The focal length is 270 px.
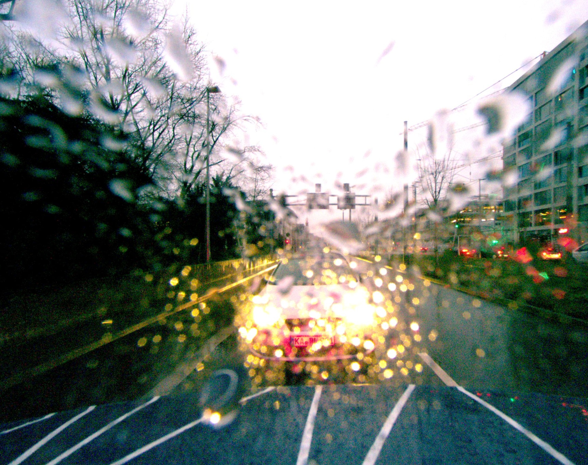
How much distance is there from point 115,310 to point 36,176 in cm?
496

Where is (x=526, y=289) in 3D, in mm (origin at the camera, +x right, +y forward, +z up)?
(7831, 8284, -1885)

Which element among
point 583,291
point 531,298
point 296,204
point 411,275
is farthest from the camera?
point 296,204

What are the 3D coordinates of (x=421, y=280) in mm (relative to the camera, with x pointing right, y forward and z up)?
(5665, 11327, -2111)

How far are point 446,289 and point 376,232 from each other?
19.4 meters

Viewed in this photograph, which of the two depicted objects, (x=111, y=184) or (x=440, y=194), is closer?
(x=111, y=184)

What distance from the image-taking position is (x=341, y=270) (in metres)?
5.30

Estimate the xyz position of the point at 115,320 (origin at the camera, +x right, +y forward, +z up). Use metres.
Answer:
(-3.91, 6.37, -1.97)

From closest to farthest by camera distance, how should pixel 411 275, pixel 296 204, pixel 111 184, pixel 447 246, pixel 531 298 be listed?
pixel 531 298
pixel 111 184
pixel 411 275
pixel 296 204
pixel 447 246

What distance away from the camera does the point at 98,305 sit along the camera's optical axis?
5999mm

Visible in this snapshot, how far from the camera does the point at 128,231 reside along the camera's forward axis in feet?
28.3

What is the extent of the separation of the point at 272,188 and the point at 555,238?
121 ft

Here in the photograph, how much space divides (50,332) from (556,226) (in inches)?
2404

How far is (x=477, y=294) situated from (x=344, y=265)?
508 cm

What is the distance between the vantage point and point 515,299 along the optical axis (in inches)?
257

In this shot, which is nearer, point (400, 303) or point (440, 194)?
point (400, 303)

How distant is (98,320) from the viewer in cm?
597

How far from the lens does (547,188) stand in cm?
4413

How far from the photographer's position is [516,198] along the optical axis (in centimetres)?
5199

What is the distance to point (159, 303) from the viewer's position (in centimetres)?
796

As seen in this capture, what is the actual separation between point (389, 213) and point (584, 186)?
35.8 m

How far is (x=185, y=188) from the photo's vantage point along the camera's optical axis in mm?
29737
